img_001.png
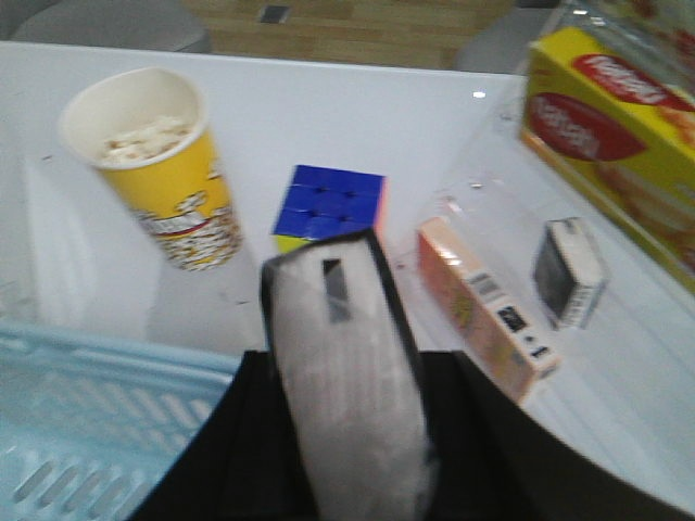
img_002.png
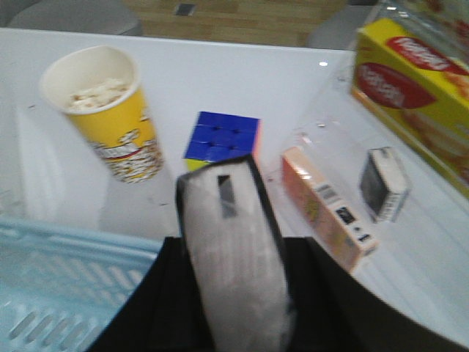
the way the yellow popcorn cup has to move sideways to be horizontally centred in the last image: right.
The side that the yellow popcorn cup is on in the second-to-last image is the left.
